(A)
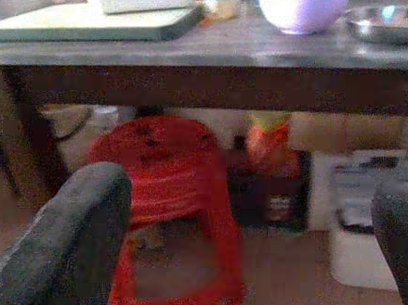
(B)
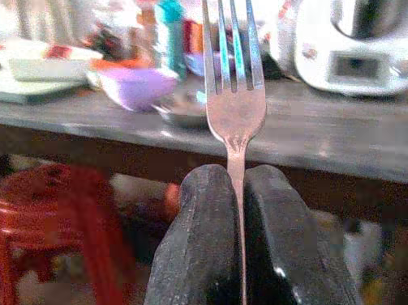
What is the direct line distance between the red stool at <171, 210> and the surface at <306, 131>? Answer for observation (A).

approx. 0.481 m

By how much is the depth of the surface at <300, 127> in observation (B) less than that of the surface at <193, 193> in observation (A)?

0.271 m

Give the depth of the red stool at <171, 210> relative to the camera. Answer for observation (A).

approx. 0.791 m

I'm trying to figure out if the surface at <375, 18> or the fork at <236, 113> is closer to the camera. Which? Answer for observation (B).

the fork at <236, 113>

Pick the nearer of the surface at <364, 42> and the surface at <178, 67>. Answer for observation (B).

the surface at <364, 42>

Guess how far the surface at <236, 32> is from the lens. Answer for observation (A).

approx. 0.627 m

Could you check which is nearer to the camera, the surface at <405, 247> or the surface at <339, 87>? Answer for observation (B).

the surface at <405, 247>

